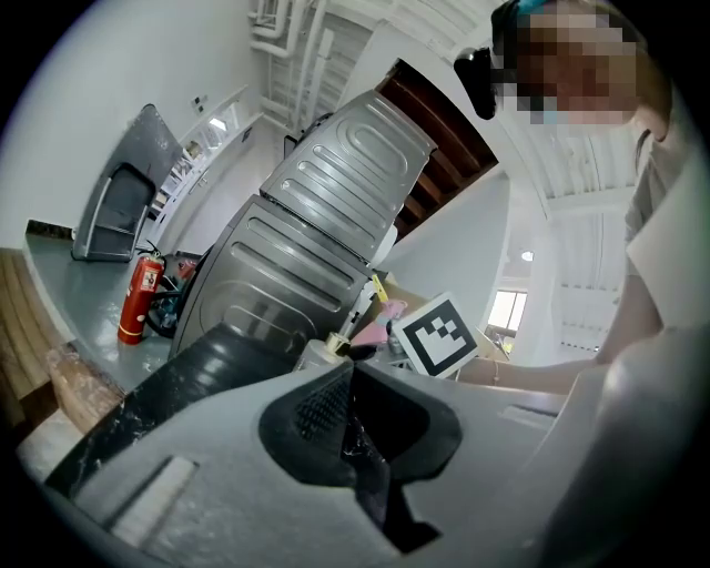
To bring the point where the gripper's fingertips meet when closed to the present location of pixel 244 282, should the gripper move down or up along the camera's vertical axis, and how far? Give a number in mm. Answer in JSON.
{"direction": "up", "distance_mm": 50}

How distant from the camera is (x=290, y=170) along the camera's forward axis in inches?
19.93

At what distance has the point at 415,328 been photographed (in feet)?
0.452

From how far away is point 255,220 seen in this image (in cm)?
48.6

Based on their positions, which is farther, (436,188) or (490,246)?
(436,188)

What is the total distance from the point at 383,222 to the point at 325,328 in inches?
18.86

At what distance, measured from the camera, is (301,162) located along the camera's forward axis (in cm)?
51.7

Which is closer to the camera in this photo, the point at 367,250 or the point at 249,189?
the point at 367,250

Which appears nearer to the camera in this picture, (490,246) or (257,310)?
(257,310)

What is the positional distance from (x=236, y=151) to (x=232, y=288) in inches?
94.96

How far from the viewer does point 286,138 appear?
1991 millimetres

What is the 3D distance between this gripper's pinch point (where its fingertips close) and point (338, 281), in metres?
0.503

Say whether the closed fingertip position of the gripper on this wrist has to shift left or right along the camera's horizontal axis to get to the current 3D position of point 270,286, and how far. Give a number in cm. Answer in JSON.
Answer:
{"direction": "left", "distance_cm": 28.6}

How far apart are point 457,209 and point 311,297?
193.0 cm

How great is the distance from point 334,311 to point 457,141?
183.6 cm

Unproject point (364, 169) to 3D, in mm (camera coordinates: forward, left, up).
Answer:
(612, -40, 463)

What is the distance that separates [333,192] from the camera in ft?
1.883

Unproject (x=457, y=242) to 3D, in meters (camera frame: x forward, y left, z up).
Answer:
(1.435, -0.989, 0.375)

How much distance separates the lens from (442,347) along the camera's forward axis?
0.129 meters

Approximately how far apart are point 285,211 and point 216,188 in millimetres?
2452

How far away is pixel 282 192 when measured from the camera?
508mm

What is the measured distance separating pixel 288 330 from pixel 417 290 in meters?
1.366

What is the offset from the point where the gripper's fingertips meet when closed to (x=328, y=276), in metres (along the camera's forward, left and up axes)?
(0.481, 0.100, 0.070)

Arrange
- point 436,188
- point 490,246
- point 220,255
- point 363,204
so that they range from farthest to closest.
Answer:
point 436,188, point 490,246, point 363,204, point 220,255

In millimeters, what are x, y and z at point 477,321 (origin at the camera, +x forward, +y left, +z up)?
(931, -802, -261)

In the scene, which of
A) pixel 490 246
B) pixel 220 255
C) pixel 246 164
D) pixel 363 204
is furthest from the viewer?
pixel 246 164

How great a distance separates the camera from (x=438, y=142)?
1255 millimetres
